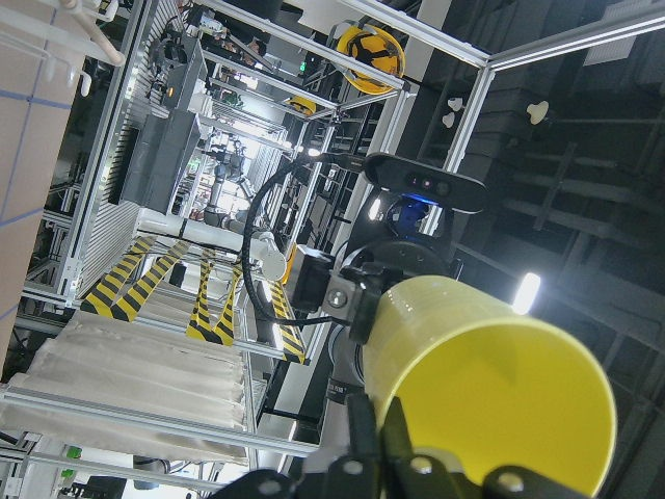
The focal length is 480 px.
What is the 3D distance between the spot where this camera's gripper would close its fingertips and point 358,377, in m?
0.16

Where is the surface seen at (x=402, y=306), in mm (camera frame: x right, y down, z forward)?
(26, 21, 189)

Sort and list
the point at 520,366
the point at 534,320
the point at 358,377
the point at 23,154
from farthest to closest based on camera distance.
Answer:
the point at 23,154 → the point at 358,377 → the point at 520,366 → the point at 534,320

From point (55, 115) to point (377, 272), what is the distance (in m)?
1.00

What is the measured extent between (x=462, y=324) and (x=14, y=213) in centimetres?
106.3

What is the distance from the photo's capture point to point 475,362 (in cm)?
21.4

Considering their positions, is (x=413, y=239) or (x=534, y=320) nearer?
(x=534, y=320)

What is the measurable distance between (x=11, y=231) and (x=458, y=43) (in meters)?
1.09

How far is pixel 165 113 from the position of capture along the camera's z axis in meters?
2.13

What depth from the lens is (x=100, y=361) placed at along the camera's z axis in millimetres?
2554

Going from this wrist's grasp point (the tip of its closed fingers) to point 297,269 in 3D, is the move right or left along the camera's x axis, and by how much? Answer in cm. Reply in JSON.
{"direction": "left", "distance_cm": 3.3}

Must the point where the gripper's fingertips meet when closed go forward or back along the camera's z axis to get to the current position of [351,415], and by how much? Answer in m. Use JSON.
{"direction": "back", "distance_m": 0.018}

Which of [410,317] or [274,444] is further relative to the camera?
[274,444]

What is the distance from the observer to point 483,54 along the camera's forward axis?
3.943 feet

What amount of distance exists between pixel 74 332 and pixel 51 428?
2.883ft

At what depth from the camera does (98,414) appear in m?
1.26

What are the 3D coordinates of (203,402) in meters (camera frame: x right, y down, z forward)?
(-0.701, 0.803, 2.558)

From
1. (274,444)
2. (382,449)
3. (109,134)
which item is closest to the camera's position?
(382,449)

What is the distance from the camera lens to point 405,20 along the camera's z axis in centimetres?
116.3

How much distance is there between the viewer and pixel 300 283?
0.25m

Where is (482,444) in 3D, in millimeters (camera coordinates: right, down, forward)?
(64, 84, 210)

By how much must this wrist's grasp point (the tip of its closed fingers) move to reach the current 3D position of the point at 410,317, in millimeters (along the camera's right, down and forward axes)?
(14, -34, 11)

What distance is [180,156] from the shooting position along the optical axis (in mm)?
2047

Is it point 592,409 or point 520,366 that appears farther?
point 520,366

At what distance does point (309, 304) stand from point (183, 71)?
84.32 inches

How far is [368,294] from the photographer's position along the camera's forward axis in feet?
0.71

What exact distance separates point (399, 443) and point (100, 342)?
2.95 meters
